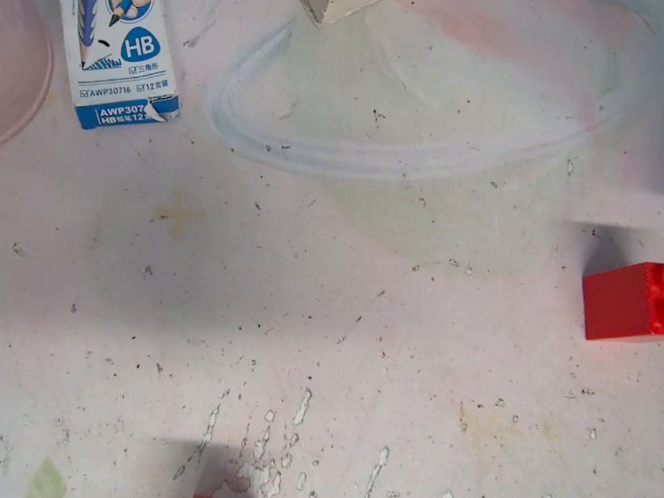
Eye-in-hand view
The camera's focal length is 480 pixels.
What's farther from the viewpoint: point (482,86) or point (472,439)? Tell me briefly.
My answer is point (482,86).
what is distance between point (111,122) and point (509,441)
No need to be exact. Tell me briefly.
The distance is about 245 mm.
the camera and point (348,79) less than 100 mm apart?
No
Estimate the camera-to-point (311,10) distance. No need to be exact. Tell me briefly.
Roughly 265 mm.
